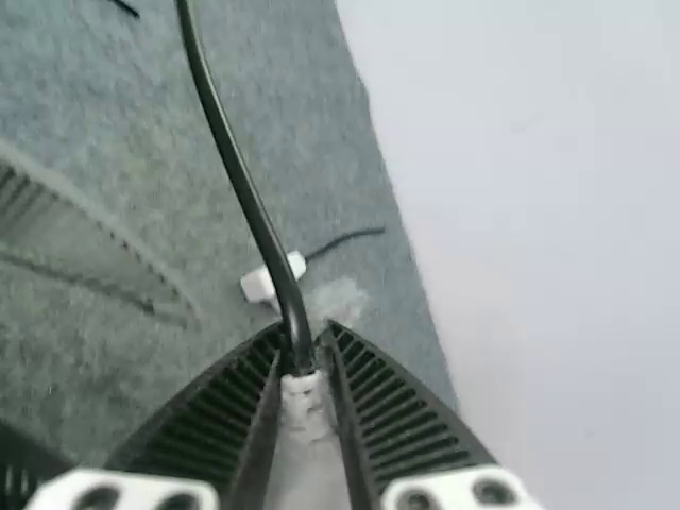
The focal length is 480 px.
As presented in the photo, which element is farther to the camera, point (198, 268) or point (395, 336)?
point (395, 336)

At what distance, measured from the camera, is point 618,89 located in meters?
0.366

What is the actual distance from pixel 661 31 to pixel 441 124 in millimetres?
190

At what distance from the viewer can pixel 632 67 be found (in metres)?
0.357

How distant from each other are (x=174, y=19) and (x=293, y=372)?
0.384 meters

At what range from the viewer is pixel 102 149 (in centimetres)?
33.4

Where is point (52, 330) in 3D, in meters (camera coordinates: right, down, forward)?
(-0.178, 0.045, 0.288)

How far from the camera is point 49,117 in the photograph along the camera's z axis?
31.6 centimetres

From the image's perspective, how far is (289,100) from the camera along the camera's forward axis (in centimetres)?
45.9

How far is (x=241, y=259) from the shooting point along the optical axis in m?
0.384

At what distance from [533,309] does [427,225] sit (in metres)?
0.136

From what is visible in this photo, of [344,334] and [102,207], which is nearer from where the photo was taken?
[344,334]

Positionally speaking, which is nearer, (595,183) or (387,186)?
(595,183)

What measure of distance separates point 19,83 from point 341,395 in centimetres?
32.7

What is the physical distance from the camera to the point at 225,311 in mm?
364

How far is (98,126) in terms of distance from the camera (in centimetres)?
33.6

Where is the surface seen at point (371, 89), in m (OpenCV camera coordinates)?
(0.023, -0.182, 0.526)

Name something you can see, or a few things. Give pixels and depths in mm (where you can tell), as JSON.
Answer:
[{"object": "white plug", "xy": [303, 404], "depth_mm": 112}, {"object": "black cord", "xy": [228, 149]}]
